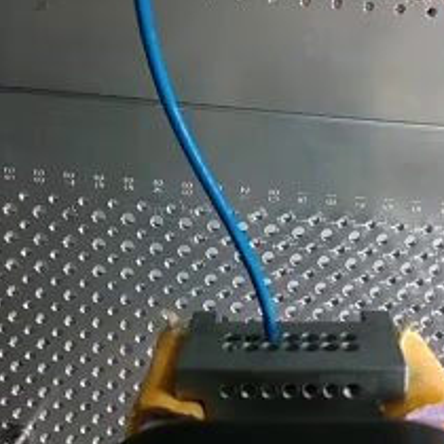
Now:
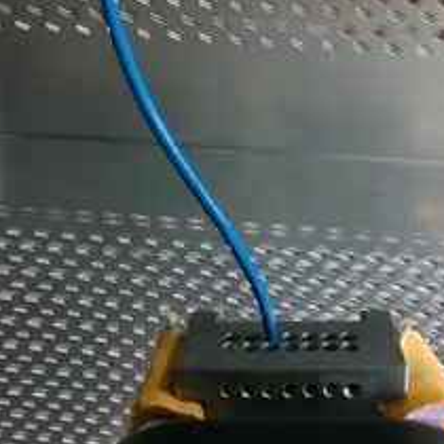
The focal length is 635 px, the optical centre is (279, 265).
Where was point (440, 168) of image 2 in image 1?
[384, 128]
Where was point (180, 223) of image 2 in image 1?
[112, 182]
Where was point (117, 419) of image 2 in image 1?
[43, 391]
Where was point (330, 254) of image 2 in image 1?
[267, 217]
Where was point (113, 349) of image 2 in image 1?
[40, 316]
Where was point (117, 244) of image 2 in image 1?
[47, 203]
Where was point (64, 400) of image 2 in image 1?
out of view
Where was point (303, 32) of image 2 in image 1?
out of view
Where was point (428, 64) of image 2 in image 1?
[371, 19]
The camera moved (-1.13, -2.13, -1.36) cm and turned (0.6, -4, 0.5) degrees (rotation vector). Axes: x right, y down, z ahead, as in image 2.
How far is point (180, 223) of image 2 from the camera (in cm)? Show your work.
Same point in image 1: (112, 182)
Lens distortion: small
Without the rotation = (112, 182) rotated by (-0.6, 4, -0.5) degrees = (158, 191)
Shift in y = 191 - 223 = -32 px
Pixels from centre = 191 - 265 = -74 px
Depth = (focal length * move down - pixels from centre * move ahead) / shift = (635 * (-2.13) - (-74) * (-1.36)) / (-32) = (-1352.55 - 100.64) / (-32) = -1453.19 / (-32) = 45.4 cm
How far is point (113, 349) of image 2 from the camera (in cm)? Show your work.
Same point in image 1: (40, 316)
Lens distortion: small
Without the rotation = (40, 316) rotated by (-0.6, 4, -0.5) degrees = (90, 323)
Shift in y = 323 - 349 = -26 px
Pixels from centre = 323 - 265 = 58 px
Depth = (focal length * move down - pixels from centre * move ahead) / shift = (635 * (-2.13) - 58 * (-1.36)) / (-26) = (-1352.55 - (-78.88)) / (-26) = -1273.67 / (-26) = 49.0 cm
